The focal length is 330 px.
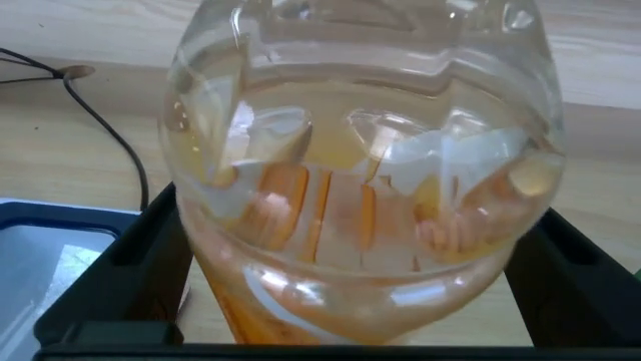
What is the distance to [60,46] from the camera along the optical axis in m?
0.47

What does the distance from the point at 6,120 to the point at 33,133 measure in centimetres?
4.9

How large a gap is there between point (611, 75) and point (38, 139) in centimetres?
67.2

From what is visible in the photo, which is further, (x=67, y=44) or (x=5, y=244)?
(x=67, y=44)

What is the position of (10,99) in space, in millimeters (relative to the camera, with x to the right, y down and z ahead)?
(-372, -97, 388)

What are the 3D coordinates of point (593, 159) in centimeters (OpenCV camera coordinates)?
(30.2, -2.3, 36.3)

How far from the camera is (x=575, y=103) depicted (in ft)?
1.48

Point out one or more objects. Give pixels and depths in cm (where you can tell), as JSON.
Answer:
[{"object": "scanner", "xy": [50, 240], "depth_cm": 15.8}, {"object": "orange drink bottle", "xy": [352, 151]}]

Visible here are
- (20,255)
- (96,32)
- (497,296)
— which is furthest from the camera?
(96,32)

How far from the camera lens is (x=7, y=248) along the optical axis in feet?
0.51

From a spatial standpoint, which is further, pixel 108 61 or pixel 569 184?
pixel 108 61

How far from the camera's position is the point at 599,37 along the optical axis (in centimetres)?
38.7

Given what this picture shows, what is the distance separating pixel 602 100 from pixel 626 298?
511 mm

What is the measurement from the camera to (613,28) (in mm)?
379

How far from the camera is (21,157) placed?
0.31 meters

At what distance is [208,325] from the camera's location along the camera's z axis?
0.19 metres

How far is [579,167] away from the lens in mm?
351

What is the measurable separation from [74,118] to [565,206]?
1.696ft
